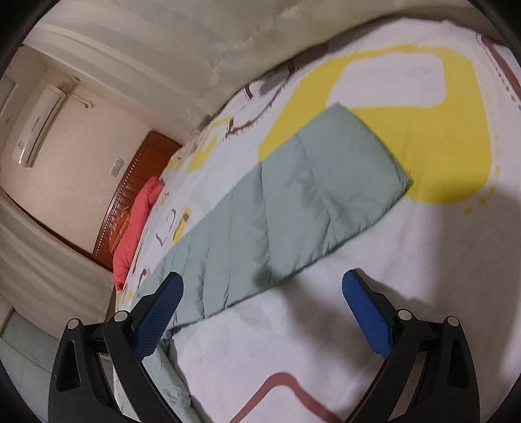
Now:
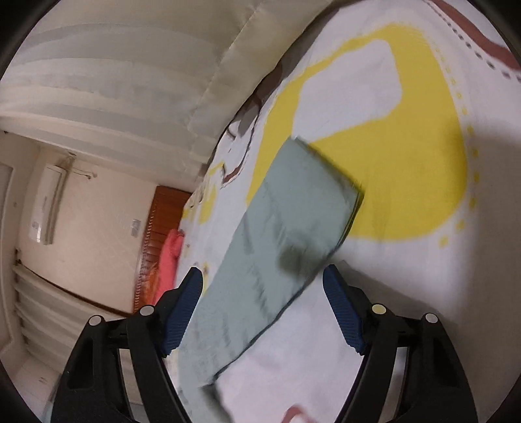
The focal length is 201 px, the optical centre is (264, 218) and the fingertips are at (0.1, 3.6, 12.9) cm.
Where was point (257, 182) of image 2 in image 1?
[279, 137]
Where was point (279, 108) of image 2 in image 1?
[317, 76]
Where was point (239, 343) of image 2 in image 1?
[219, 300]
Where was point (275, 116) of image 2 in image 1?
[311, 82]
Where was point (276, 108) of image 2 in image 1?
[313, 76]
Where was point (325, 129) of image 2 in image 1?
[367, 102]
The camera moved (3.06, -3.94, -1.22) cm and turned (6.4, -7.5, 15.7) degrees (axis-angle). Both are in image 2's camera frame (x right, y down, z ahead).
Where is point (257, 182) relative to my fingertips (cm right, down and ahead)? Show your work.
In image 1: (279, 137)
Lens distortion: too large to triangulate
Depth by eye: about 26.0 cm
Right of the camera = (x - centre x) * depth / focal length = (257 - 264) * 26.0 / 201 = -0.9 cm
Down from the camera = (y - centre y) * depth / focal length = (182 - 218) * 26.0 / 201 = -4.7 cm
From the fingertips = (right, down, depth) - fingertips = (-0.9, -4.7, 26.0) - (0.1, 3.6, 12.9) = (-1.0, -8.3, 13.1) cm
If I closed now, would that point be between the fingertips? no
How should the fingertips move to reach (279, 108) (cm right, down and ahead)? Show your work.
In image 1: (317, 76)
Lens distortion: significant, but it mostly cancels in the depth
Without the rotation = (317, 76) rotated by (-6.4, 7.5, -15.7) degrees = (304, 92)
Parallax in x = 304 - 279 = 25 px
Pixels from centre = 304 - 264 = 40 px
Depth = (focal length * move right - pixels from centre * move ahead) / parallax = (201 * 3.06 - 40 * (-1.22)) / 25 = (615.06 - (-48.8)) / 25 = 663.86 / 25 = 26.6 cm
Right of the camera: about 2.3 cm
Down from the camera: about -16.4 cm
From the fingertips = (right, down, depth) - fingertips = (2.3, -16.4, 26.6) - (0.1, 3.6, 12.9) = (2.2, -20.0, 13.7) cm
If I closed now, would that point be between the fingertips? no
